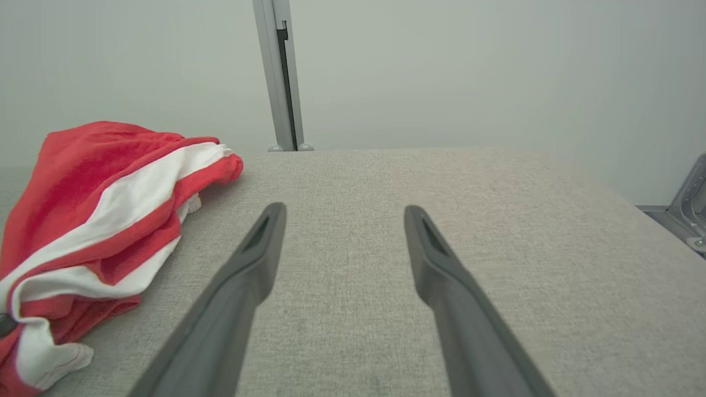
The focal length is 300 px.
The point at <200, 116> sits 0.669 meters from the camera.
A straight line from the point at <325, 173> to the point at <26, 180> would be 0.386 meters long.
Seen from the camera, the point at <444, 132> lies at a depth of 0.690 meters.
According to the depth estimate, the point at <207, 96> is 0.644 meters from the camera.
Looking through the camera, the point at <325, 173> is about 0.350 meters away.
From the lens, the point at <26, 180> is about 0.360 meters away.
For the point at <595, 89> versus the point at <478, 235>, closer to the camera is the point at <478, 235>.
